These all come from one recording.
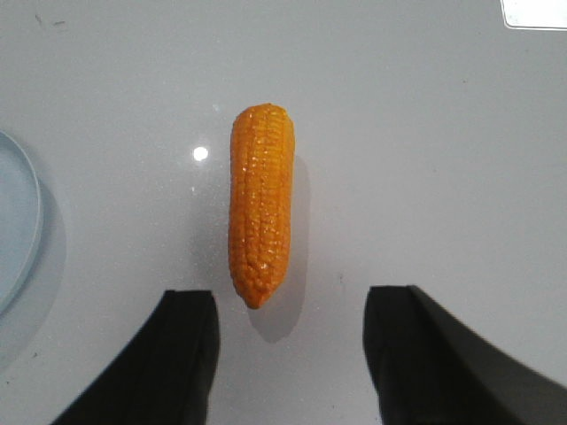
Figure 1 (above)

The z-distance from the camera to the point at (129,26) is thirty-nine centimetres.
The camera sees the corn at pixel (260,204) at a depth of twenty-seven centimetres.
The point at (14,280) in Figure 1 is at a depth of twenty-nine centimetres.
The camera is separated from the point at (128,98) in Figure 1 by thirty-six centimetres.
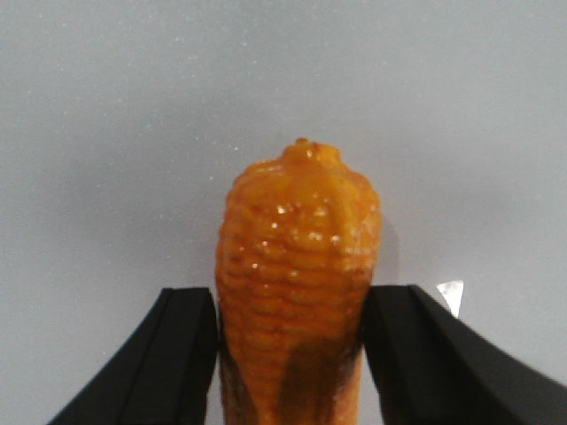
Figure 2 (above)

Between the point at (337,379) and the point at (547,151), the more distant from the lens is the point at (547,151).
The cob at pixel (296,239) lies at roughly ten centimetres from the camera.
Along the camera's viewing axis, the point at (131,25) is fifteen centimetres out.
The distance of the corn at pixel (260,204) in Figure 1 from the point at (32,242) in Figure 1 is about sixteen centimetres.
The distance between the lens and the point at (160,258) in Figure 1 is thirty centimetres.
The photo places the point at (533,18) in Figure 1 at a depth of thirty-seven centimetres.
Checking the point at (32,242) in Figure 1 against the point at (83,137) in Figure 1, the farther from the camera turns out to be the point at (83,137) in Figure 1.
